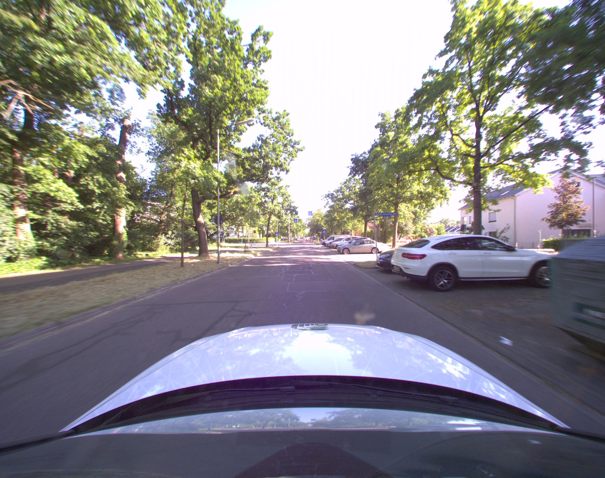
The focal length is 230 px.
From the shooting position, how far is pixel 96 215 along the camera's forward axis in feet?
48.2

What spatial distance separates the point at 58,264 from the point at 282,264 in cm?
1142

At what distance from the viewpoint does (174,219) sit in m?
23.4

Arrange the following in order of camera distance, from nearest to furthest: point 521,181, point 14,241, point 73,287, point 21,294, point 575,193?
1. point 21,294
2. point 73,287
3. point 14,241
4. point 521,181
5. point 575,193

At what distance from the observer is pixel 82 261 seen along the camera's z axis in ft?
42.9

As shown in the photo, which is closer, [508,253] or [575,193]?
[508,253]

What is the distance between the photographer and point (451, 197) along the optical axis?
20.6m

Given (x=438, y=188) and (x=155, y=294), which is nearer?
(x=155, y=294)

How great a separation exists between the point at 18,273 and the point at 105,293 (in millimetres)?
7194

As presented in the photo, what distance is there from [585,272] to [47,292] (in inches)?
437

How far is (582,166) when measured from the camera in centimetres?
1050

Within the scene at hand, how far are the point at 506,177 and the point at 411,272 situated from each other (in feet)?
42.5

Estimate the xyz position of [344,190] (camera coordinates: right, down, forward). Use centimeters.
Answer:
(561, -696, 3357)

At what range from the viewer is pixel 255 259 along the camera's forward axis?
56.3ft

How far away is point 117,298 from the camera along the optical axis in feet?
19.4

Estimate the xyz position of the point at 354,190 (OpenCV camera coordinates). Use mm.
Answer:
(7280, -7068, 34227)

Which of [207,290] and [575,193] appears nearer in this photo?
[207,290]

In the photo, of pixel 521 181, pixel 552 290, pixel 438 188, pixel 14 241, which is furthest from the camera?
pixel 438 188

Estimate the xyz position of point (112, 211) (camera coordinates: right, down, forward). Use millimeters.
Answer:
(-11043, -1456, 12895)

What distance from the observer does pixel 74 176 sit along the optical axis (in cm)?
1283

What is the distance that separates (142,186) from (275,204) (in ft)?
52.5

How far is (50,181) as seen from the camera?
35.1 ft

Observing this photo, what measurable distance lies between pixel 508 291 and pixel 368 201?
23529 millimetres
